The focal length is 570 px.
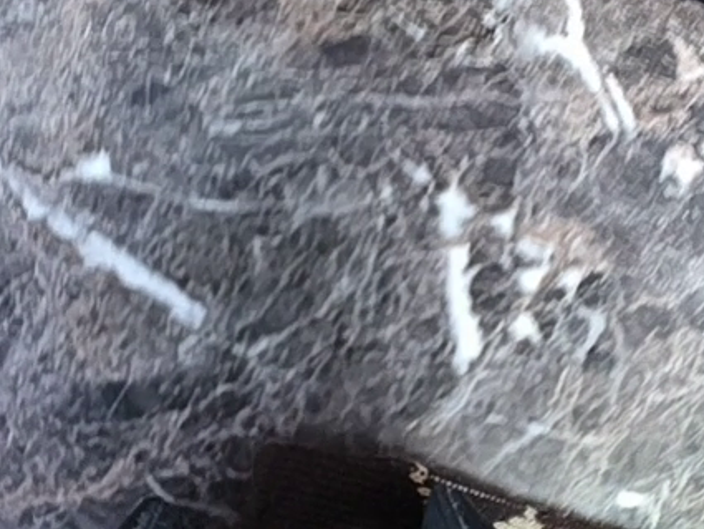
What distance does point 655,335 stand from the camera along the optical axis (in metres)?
0.121

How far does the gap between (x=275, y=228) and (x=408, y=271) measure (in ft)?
0.094

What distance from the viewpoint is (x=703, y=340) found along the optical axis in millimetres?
122

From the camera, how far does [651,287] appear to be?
0.124m

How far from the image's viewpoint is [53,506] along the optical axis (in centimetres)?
9.9

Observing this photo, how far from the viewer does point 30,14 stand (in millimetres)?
120

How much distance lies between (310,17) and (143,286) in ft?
0.242

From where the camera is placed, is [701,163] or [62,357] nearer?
[62,357]

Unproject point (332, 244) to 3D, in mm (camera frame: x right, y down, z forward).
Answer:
(-4, -4, 117)

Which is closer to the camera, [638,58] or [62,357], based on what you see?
[62,357]

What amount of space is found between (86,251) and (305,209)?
0.047 meters

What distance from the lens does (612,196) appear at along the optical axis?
0.127 m

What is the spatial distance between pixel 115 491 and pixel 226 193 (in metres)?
0.066

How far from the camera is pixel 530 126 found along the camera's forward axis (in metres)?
0.128

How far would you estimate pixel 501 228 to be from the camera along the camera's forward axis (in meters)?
0.122

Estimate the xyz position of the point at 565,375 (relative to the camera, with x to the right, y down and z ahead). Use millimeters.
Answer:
(47, 24, 117)

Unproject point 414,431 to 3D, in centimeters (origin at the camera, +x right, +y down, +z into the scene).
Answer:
(1.3, 3.4, 11.1)

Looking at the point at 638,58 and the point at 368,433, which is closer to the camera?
the point at 368,433

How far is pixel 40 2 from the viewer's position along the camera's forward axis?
12.1 centimetres

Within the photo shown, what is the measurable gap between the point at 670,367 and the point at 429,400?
60 mm

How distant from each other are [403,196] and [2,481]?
106 mm
